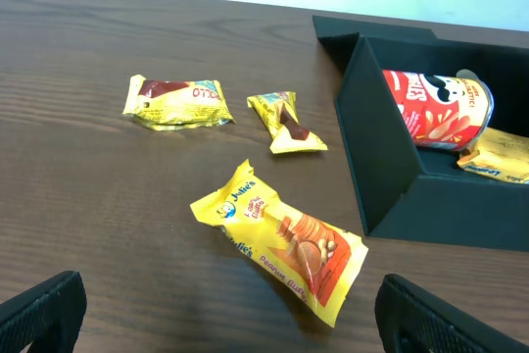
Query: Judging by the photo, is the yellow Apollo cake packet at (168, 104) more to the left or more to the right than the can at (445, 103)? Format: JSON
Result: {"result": "left"}
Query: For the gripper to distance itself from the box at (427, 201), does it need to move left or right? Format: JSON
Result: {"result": "left"}
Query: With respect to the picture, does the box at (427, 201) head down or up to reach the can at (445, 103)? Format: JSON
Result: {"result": "up"}
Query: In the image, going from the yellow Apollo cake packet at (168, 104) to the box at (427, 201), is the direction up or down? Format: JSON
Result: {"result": "down"}
